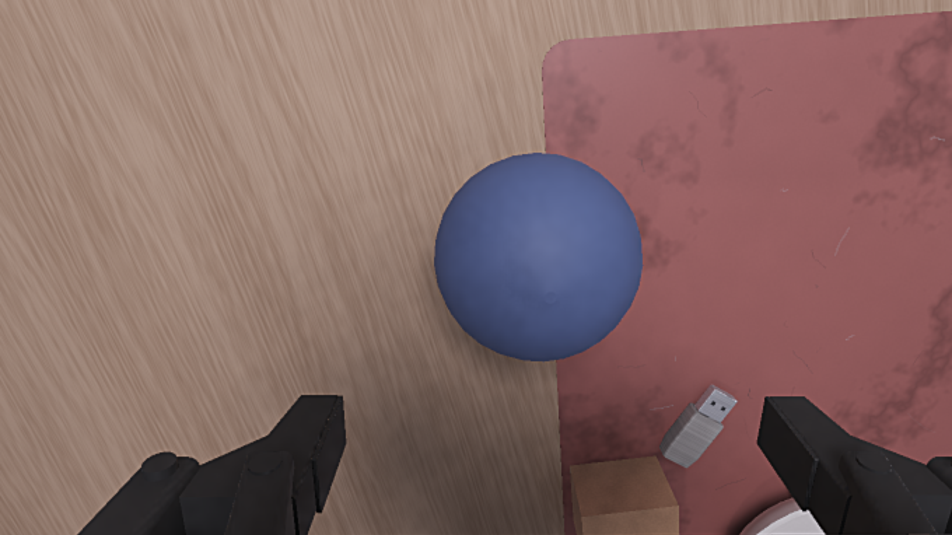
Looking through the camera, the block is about 0.235 m away.
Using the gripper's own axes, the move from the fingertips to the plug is 0.073 m to the right, 0.084 m down and 0.111 m forward.
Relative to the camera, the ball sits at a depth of 0.158 m.
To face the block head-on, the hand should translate 0.041 m to the right and 0.106 m down.
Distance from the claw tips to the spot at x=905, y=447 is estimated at 0.236 m.
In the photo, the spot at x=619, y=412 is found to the right of the gripper.
